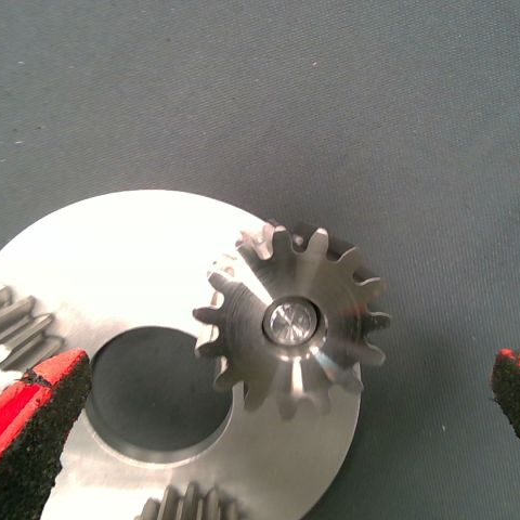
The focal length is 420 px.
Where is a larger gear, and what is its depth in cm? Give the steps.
Position in the image: (293, 320)
Edge pixels: (215, 268), (358, 368)
Size in the image = √((358 − 215)² + (368 − 268)²) = 174 px
True size ≈ 4.5 cm
Distance = focal length × true size ÷ size in the image = 420 × 4.5 ÷ 174 = 10.9 cm
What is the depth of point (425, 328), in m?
0.150
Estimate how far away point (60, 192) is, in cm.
13.4
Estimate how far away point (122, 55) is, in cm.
13.0
